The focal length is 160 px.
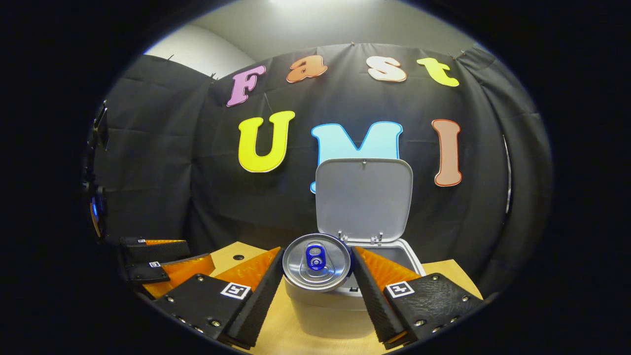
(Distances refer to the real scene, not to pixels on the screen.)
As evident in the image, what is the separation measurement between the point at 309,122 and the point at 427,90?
551mm

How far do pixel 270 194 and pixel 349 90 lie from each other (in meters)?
0.589

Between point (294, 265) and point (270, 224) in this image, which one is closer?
point (294, 265)

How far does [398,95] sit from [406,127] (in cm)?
17.0

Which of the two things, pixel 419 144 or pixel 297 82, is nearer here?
pixel 419 144

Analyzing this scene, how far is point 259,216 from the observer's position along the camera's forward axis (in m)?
0.656

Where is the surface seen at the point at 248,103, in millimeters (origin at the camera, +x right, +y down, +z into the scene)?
(-362, -466, 660)

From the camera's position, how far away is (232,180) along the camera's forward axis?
674mm

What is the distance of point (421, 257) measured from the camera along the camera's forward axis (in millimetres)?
497

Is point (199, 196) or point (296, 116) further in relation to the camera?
point (199, 196)

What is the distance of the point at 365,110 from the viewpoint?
20.18 inches

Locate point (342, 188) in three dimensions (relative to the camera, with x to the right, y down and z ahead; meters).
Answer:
(0.048, 0.014, 0.295)

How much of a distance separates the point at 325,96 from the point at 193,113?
2.570ft

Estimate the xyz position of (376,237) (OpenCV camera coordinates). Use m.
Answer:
(0.126, 0.136, 0.301)

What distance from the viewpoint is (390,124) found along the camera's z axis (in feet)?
1.574

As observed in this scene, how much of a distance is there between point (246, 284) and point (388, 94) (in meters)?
0.709

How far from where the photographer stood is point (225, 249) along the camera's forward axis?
0.640 meters

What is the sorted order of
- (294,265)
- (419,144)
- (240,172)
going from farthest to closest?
(240,172), (419,144), (294,265)

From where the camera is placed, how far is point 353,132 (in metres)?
0.521

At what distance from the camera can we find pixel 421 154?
463mm

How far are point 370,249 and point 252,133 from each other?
0.667 m

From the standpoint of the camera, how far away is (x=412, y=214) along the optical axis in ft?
1.628

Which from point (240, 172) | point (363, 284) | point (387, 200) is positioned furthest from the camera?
point (240, 172)
